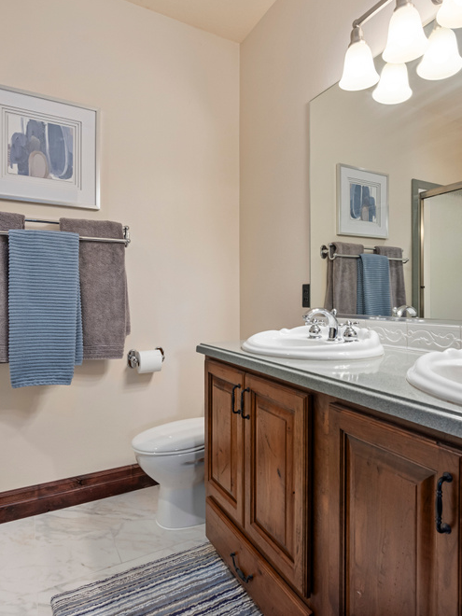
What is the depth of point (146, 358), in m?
2.131
